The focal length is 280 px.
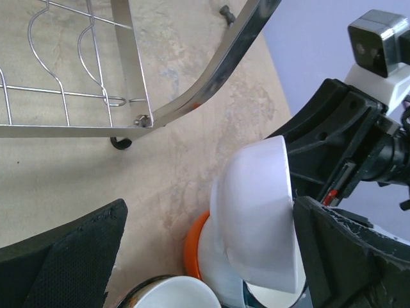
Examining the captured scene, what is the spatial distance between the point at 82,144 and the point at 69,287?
21.1cm

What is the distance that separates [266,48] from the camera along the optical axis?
64.1cm

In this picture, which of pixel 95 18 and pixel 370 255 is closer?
pixel 370 255

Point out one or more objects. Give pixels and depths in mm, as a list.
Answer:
- orange bowl (195, 241): 295 mm

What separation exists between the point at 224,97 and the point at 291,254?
1.186ft

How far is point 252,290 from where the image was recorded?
0.26 m

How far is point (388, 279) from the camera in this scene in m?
0.07

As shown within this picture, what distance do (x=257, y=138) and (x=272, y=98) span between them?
0.447ft

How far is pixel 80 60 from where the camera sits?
0.31 metres

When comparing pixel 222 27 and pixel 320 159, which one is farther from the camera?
pixel 222 27

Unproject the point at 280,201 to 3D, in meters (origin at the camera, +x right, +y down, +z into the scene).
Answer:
(0.042, 0.027, 0.151)

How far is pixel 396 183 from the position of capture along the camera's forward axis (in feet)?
0.78

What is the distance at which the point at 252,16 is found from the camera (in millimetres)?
182

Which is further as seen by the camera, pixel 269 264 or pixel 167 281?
pixel 167 281

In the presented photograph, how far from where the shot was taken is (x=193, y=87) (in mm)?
221

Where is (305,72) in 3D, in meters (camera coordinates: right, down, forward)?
(0.239, -0.192, 0.633)

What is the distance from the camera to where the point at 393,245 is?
79 millimetres

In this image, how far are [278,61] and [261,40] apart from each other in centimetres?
7.1
